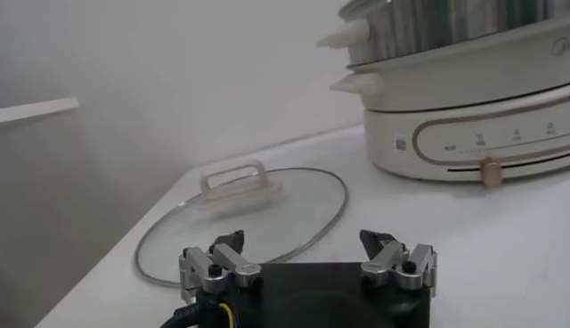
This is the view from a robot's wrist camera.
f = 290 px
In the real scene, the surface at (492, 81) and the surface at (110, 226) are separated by 0.917 meters, point to point.
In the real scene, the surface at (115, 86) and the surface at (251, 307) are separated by 0.733 meters, point to point.
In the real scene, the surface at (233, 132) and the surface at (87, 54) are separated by 0.380 meters, point to point.
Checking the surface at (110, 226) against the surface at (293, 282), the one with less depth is the surface at (293, 282).
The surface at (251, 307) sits 0.141 meters from the camera.
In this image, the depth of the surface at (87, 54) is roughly 0.676 meters.
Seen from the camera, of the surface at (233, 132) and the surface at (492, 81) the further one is the surface at (233, 132).
